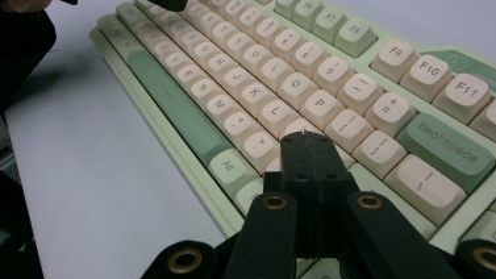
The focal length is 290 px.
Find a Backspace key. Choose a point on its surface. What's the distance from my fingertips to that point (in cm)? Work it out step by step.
Where the fingertips would meet: pixel (301, 153), depth: about 11.2 cm
Backspace key: pixel (449, 152), depth: about 11.8 cm
Forward = object depth - fingertip depth = 11.8 - 11.2 = 0.6 cm
Right of the fingertips: about 6.2 cm
Down from the fingertips: about 0.0 cm
Distance = sqrt(forward^2 + right^2 + down^2) = sqrt(0.6^2 + 6.2^2 + 0.0^2) = 6.2 cm
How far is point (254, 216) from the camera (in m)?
0.064
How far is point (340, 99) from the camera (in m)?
0.149
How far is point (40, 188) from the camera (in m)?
0.194
